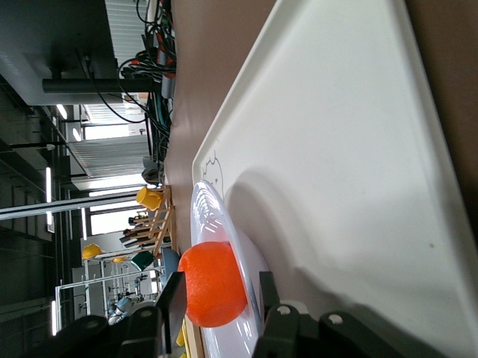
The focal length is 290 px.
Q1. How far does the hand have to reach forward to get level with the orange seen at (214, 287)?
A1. approximately 5.9 cm

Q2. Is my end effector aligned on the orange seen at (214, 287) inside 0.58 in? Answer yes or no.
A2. no

